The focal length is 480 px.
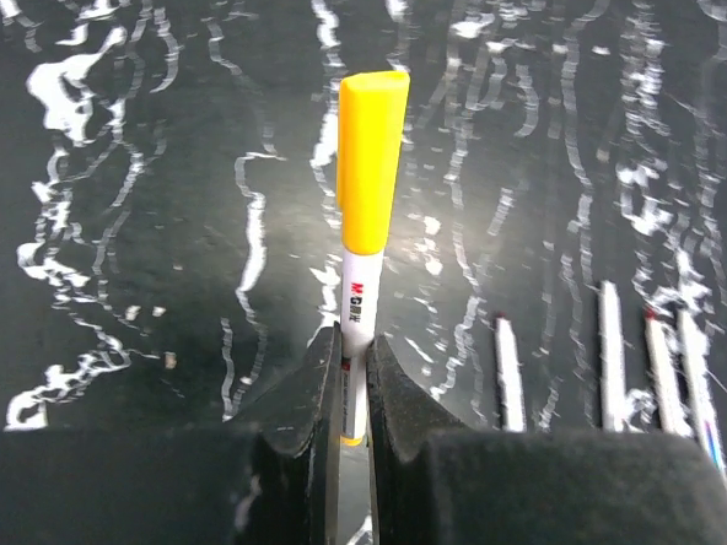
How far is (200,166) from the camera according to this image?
23.2cm

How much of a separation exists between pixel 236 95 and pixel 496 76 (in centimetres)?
14.0

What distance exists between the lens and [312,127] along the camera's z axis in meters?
0.24

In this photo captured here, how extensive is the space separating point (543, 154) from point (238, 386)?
20.5 cm

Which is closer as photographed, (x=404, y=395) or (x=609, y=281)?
(x=404, y=395)

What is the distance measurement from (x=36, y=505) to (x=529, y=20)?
0.31 meters

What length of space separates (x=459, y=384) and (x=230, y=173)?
16.0 centimetres

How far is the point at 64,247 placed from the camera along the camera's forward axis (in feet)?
0.72

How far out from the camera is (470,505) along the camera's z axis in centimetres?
3.0

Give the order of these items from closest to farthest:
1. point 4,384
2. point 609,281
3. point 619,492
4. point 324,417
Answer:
point 619,492
point 324,417
point 4,384
point 609,281

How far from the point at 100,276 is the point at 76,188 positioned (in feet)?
0.14

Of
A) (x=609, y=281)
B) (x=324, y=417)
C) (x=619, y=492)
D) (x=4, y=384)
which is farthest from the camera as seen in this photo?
(x=609, y=281)

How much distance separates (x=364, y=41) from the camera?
0.25 m

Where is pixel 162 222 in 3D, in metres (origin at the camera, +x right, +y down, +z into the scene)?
(-0.095, -0.024, 0.228)

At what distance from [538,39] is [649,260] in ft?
0.47

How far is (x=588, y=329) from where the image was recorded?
0.897ft

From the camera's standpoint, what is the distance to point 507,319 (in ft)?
0.86

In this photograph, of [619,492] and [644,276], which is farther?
[644,276]

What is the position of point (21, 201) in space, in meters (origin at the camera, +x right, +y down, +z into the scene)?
(-0.155, -0.032, 0.216)

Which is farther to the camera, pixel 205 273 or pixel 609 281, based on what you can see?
pixel 609 281

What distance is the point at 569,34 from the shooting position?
10.84 inches

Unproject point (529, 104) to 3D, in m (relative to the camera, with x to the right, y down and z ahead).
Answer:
(0.093, -0.093, 0.269)

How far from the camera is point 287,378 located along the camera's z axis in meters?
0.10
